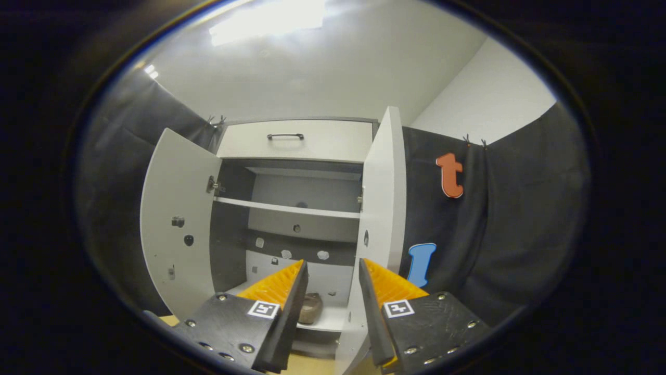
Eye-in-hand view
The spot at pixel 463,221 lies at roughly 23.9 in from the camera.
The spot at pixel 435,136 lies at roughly 30.3 in from the camera.
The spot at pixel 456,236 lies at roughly 23.6 in from the camera.
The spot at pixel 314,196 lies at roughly 27.8 in from the camera.
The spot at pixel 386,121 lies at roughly 8.3 in from the camera.
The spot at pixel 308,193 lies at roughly 27.9 in from the camera.
